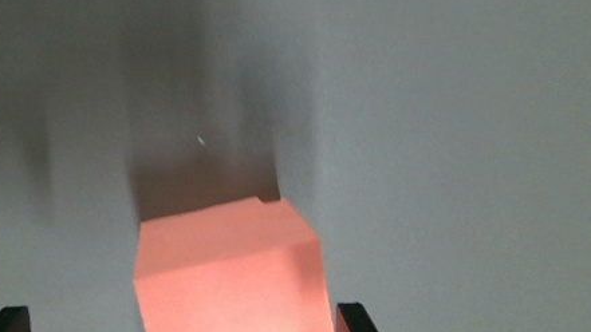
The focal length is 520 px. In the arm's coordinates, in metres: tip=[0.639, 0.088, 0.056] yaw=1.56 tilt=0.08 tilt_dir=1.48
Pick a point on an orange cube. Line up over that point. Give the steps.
Orange cube: at (235, 315)
Where the gripper would land: (183, 297)
Offset right in the picture ≈ 0.017 m
Offset up in the picture ≈ -0.008 m
Picture right, in the arm's axes = (cos(yaw), sin(yaw)) = (cos(1.56), sin(1.56)) = (0.011, 1.000)
Picture up, in the arm's axes = (-sin(yaw), cos(yaw)) = (-1.000, 0.011)
Move = offset right × picture right + offset up × picture up = 0.017 × (0.011, 1.000) + (-0.008) × (-1.000, 0.011) = (0.008, 0.017) m
Target = tip + move = (0.639, 0.088) + (0.008, 0.017) = (0.647, 0.105) m
Length of the move = √(0.008² + 0.017²) = 0.019 m
Lined up to begin with (within 0.02 m)? 0.019 < 0.02, so yes
